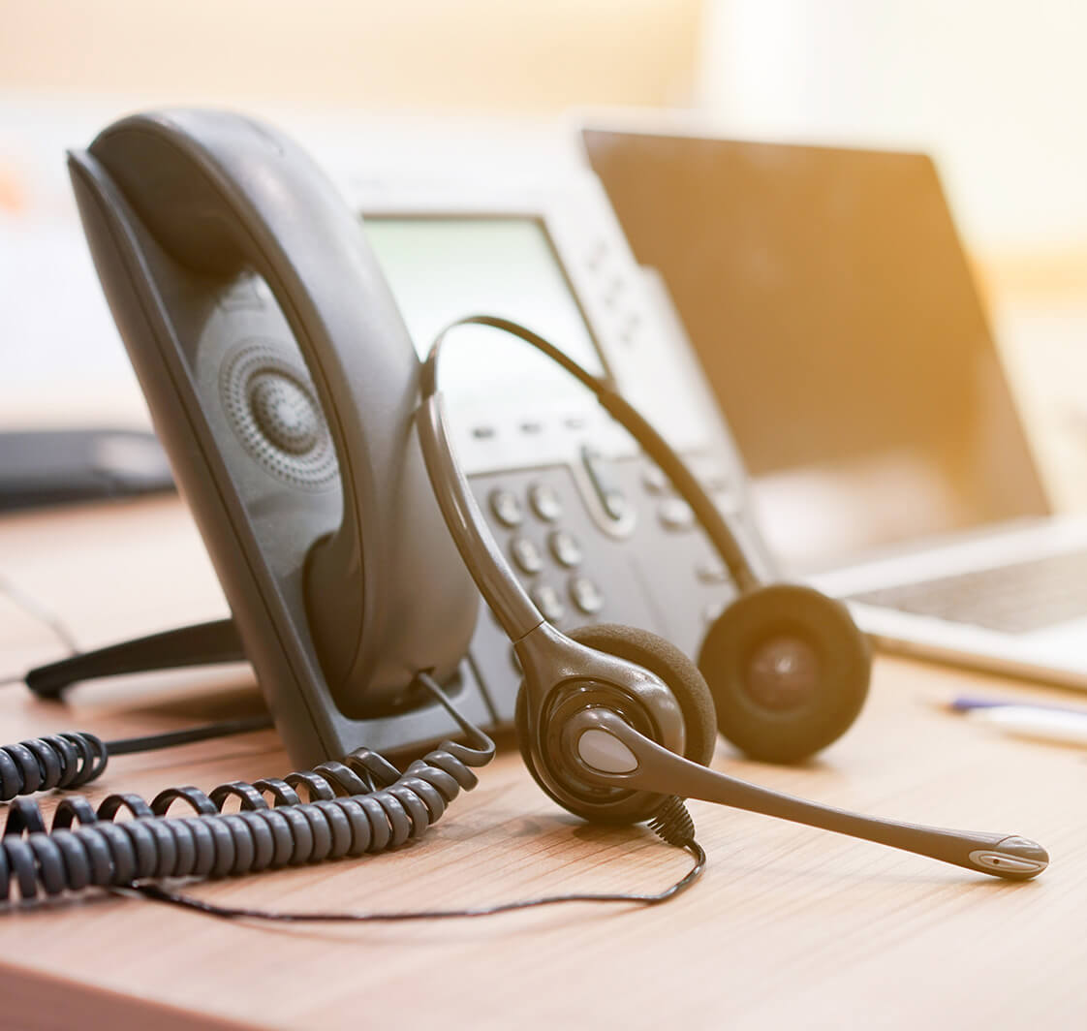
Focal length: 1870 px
<question>Which lies at the greater depth: the headset headband located at (475, 521) or the thin black wire located at (423, 914)?</question>
<answer>headset headband</answer>
<question>Let me know the depth of the headset ear cup located at (670, 675). I need it in metres. Roughly is fine.</question>
<answer>0.51</answer>
<question>Please report the distance between the lens and the telephone handset located at (282, 421). I need it in metres. Roughly is fine.</question>
<answer>0.58</answer>
<question>Are the camera and the headset located at (651, 690) separated by more than 0.8 metres?</question>
<answer>No.</answer>
<question>Estimate how far from the lens point (405, 676) is. I need it in metres. Roughly is fine.</question>
<answer>0.55</answer>
<question>what's the real distance the thin black wire located at (423, 914) to the telephone handset located at (282, 421)
I need it in metres. Roughly is fine.</question>
<answer>0.20</answer>
